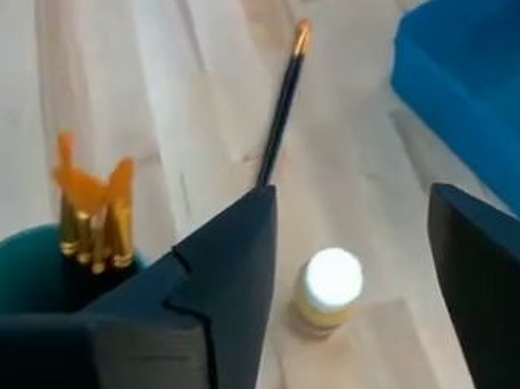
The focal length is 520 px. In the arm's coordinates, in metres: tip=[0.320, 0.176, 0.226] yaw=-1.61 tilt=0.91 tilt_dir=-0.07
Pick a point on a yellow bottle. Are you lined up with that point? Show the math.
Yellow bottle: pixel (329, 283)
Where the gripper would land if lowered straight down: (316, 356)
Gap right in the image ~ 0.002 m
Gap up in the image ~ 0.020 m
Image right, in the arm's axes = (cos(yaw), sin(yaw)) = (cos(-1.61), sin(-1.61)) = (-0.039, -0.999)
Image up, in the arm's axes = (-sin(yaw), cos(yaw)) = (0.999, -0.039)
Move = gap right * image right + gap up * image up = 0.002 * (-0.039, -0.999) + 0.020 * (0.999, -0.039) = (0.020, -0.003) m
Target = tip + move = (0.320, 0.176) + (0.020, -0.003) = (0.340, 0.173) m
Distance to move = sqrt(0.020**2 + (-0.003)**2) = 0.02022 m
Lined up (within 0.02 m)? 0.02022 >= 0.02, so no
